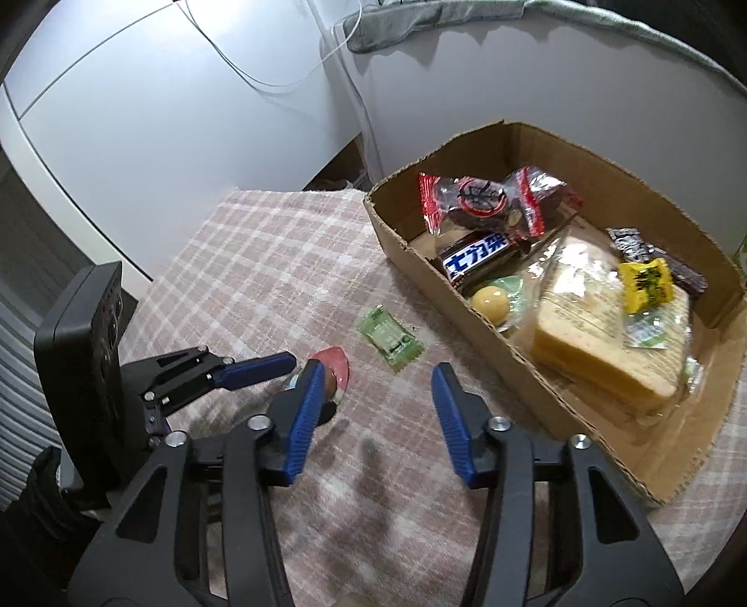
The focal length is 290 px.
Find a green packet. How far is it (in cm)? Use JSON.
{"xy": [391, 336], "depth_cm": 19.3}
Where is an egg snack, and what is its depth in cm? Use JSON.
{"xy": [336, 370], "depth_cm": 18.9}
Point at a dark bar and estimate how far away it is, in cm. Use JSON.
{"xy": [481, 257], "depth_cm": 17.7}
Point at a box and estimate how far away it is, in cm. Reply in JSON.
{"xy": [467, 307], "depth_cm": 12.3}
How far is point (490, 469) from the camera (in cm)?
6.2
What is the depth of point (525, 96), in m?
0.407
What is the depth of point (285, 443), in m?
0.068
